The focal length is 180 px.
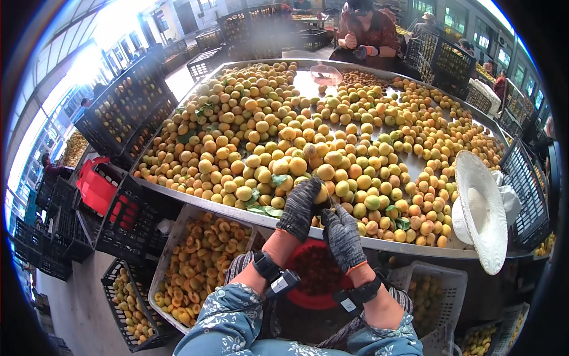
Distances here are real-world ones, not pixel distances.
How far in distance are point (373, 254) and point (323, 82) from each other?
907mm

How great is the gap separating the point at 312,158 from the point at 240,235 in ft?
1.268

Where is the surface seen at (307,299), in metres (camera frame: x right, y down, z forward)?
(0.094, 0.436, 0.623)

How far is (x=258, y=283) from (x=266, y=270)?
0.030m

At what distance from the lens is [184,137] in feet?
2.132

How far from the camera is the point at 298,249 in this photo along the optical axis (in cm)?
78.8

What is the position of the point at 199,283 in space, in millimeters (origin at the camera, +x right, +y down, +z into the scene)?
(-322, 364, 579)

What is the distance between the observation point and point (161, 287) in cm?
57.3

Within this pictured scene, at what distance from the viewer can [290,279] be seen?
0.296 m

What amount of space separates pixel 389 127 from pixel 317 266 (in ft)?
2.201

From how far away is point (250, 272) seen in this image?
1.019ft

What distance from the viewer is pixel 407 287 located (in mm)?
447

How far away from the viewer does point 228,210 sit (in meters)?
0.476

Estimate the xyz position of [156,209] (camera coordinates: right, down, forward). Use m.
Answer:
(-0.646, 0.106, 0.765)

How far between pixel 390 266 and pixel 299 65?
1.281 meters

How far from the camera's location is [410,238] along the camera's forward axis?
0.402 m

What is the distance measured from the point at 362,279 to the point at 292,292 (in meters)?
0.439

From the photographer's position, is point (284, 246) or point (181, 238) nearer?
point (284, 246)

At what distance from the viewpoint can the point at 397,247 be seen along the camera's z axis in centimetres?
36.8
